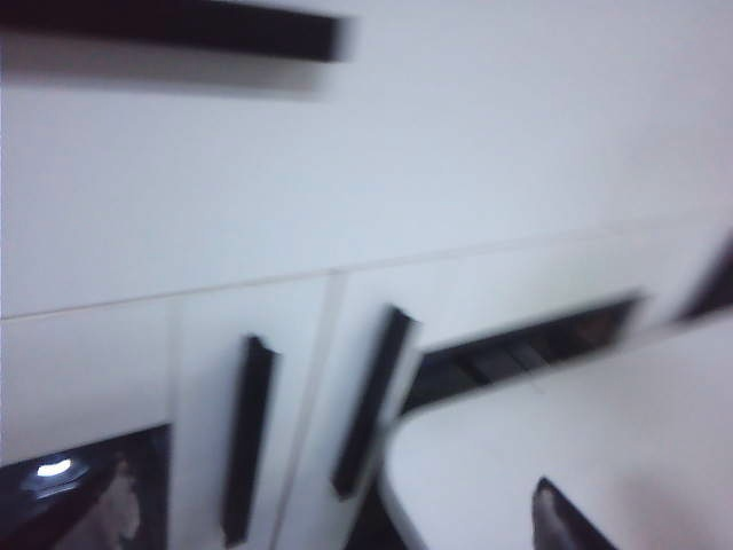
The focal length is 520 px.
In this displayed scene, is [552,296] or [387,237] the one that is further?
[552,296]

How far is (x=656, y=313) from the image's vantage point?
496 mm

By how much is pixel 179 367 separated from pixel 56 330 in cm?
5.1

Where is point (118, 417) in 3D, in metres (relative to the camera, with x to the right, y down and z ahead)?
(-0.106, 0.058, 0.215)

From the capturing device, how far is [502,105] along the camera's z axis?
22.9cm

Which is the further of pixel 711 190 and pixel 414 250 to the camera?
pixel 711 190

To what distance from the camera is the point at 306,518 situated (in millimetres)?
345

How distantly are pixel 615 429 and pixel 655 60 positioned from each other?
0.228 metres

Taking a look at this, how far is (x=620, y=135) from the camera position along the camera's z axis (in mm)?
292

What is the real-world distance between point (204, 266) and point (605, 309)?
0.344 m

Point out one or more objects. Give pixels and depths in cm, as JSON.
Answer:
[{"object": "table", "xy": [550, 448], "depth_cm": 32.0}]

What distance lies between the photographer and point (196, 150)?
16.8 cm

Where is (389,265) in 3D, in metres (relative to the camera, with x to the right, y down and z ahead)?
(0.007, -0.005, 0.251)

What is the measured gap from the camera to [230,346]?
22.5 centimetres

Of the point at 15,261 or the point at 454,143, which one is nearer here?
the point at 15,261

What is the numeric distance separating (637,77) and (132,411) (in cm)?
28.9

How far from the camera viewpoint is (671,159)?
340 mm

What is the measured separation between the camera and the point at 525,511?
0.279 metres
